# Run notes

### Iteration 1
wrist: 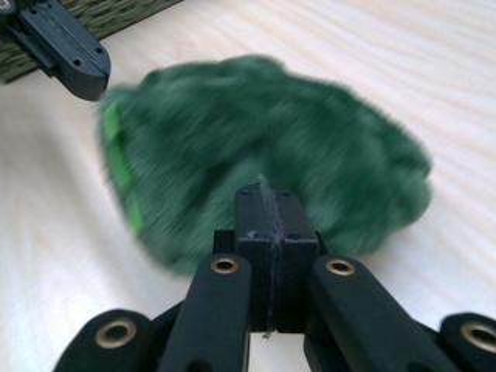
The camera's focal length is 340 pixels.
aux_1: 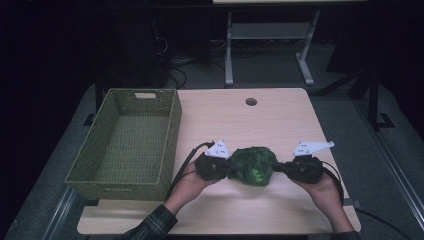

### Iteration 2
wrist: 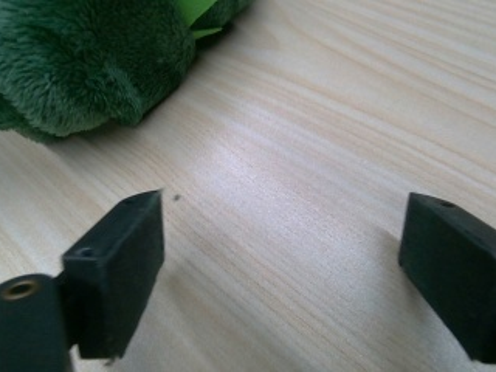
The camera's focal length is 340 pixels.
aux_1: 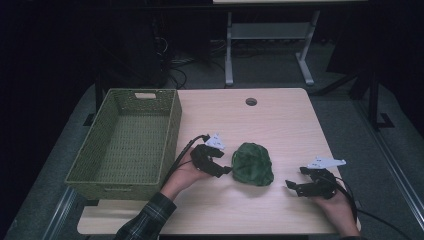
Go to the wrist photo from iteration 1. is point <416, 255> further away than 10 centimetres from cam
Yes
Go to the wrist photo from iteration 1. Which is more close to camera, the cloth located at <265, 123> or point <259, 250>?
Point <259, 250>
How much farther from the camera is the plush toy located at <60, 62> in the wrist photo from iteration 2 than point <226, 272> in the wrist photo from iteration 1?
3.8 centimetres
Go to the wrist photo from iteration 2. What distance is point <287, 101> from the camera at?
14.0 centimetres
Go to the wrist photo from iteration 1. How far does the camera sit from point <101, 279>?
18.8 centimetres
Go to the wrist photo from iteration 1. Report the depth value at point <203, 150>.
14.3 centimetres
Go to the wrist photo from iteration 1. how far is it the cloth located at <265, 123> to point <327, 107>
3.0 centimetres
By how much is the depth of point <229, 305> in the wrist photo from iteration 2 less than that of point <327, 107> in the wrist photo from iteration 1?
5.2 centimetres
